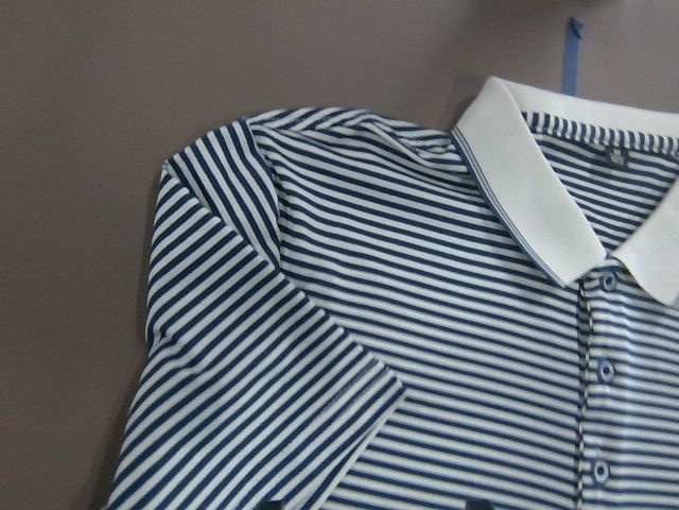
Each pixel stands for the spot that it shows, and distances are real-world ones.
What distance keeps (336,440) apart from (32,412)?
12.5 centimetres

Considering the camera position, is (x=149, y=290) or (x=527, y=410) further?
(x=527, y=410)

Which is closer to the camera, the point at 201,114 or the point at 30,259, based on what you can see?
the point at 30,259

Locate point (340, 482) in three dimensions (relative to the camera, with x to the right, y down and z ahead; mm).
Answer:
(0, 98, 215)

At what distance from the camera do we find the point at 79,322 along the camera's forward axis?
208 mm

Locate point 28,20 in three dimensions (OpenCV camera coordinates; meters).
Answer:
(-0.147, -0.112, 0.232)

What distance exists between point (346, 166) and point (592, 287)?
147 mm

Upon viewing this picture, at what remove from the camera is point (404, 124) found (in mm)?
265

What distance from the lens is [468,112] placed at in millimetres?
263

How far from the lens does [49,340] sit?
20.4 centimetres

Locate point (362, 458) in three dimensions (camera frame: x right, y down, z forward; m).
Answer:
(0.010, 0.089, 0.220)

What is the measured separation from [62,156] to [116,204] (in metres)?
0.032

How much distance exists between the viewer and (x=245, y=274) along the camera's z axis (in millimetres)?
224

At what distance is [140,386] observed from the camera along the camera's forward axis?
20.5cm

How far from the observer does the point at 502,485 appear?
0.231m

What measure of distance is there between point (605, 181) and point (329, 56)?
0.176m

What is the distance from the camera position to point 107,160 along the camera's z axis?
22.6 centimetres

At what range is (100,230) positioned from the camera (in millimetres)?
219

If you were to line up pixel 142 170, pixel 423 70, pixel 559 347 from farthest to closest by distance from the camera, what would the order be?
pixel 423 70
pixel 559 347
pixel 142 170

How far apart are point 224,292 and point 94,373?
0.203 ft

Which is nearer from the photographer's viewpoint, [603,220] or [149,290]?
[149,290]

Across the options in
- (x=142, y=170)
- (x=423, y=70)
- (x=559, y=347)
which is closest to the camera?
(x=142, y=170)

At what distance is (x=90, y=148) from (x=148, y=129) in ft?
0.088
